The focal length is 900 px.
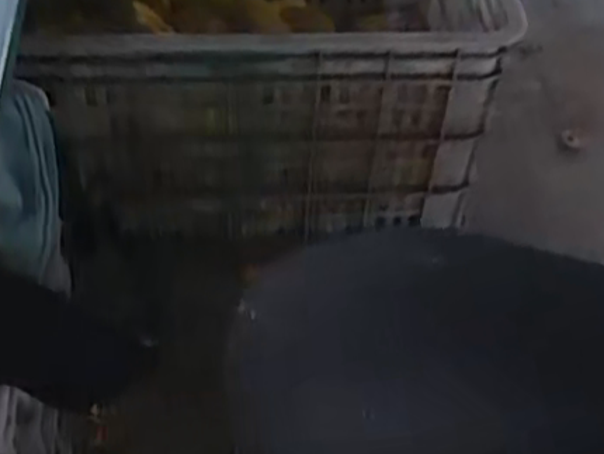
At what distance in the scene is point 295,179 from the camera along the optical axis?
87.0 centimetres

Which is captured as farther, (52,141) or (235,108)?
(235,108)

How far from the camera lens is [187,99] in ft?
2.624

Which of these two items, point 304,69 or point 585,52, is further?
point 585,52

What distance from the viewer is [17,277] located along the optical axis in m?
0.525

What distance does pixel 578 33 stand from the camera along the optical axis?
1201 mm

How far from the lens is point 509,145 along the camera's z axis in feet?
3.703

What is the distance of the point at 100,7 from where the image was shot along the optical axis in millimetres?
948

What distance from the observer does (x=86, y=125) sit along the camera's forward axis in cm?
80.5

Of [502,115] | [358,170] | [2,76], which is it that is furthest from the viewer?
[502,115]

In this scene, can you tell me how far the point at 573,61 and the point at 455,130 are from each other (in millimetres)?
412

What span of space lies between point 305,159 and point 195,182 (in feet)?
0.358

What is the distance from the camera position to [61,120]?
0.796 meters

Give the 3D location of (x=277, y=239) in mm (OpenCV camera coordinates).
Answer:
(-26, 13, 945)

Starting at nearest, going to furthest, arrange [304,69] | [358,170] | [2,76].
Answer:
1. [2,76]
2. [304,69]
3. [358,170]

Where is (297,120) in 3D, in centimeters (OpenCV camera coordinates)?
(-0.5, -9.9, 83.3)

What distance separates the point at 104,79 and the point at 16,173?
0.218m

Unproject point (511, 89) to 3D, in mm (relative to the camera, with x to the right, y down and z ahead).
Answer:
(263, -172, 1126)

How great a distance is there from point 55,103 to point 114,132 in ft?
0.201

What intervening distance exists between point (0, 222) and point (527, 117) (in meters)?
0.777

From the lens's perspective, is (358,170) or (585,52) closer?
(358,170)

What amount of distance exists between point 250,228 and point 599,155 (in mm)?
429

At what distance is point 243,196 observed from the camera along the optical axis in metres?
0.886
